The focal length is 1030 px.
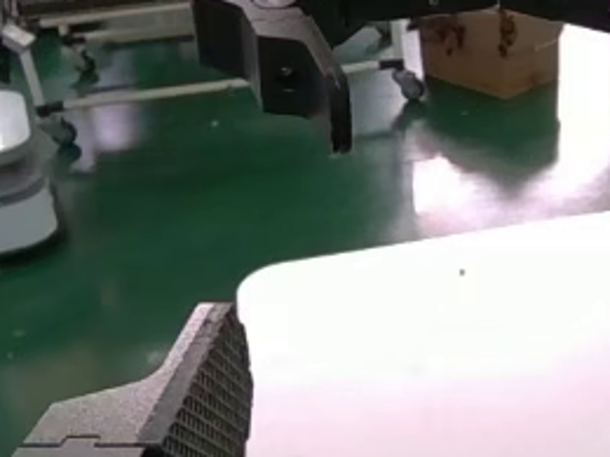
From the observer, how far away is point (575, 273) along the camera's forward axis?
1005mm

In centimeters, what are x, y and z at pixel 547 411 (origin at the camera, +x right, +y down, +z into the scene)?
(20.4, 15.4, 83.4)

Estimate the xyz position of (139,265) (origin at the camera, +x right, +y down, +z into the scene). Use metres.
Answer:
(-0.327, 0.080, 2.207)

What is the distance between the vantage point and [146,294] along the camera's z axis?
2.11 metres

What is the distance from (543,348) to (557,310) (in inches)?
2.50

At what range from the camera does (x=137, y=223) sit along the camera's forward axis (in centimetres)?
236.8

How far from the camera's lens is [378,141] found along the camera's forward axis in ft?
8.60

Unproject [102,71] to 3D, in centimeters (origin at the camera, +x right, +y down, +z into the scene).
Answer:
(-57.2, -45.6, 318.8)

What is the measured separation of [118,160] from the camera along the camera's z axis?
8.686 feet

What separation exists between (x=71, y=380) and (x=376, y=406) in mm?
1123

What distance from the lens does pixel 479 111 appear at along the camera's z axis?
8.909 feet

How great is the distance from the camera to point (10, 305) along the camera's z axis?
6.982 feet

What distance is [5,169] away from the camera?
7.333 ft

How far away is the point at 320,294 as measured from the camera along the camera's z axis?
1033 mm
